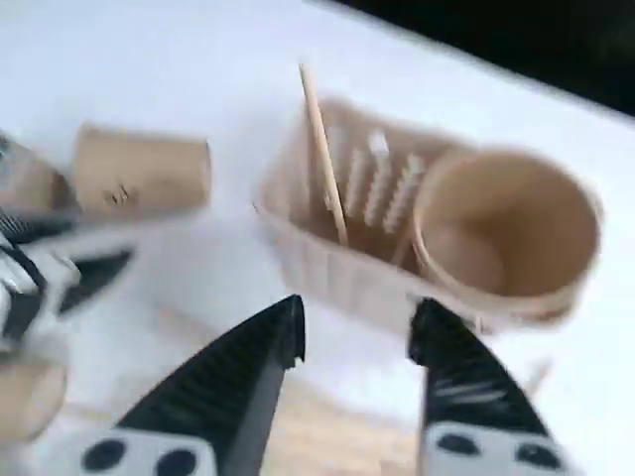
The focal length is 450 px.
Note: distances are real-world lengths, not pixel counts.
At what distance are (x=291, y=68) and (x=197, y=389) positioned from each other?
0.384 metres

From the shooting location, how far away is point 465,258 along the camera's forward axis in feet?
1.153

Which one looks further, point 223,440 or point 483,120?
point 483,120

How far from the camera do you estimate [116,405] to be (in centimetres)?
32.0

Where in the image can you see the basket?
(317, 253)

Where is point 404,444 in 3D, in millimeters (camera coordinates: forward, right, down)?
(306, 51, 141)

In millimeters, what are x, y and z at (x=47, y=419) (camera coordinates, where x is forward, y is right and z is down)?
(308, -195, 125)

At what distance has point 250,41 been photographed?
43.8 centimetres

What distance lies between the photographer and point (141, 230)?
1.200 feet

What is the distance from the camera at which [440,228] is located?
1.178ft

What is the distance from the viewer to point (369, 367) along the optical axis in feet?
1.070

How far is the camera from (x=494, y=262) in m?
0.350

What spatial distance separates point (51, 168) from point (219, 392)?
0.357 metres

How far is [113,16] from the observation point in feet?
1.469

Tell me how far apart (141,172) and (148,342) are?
0.126 metres

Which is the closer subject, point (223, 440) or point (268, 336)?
point (223, 440)

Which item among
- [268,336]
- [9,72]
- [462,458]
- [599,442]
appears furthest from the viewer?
[9,72]

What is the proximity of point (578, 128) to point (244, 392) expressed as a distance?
408 mm
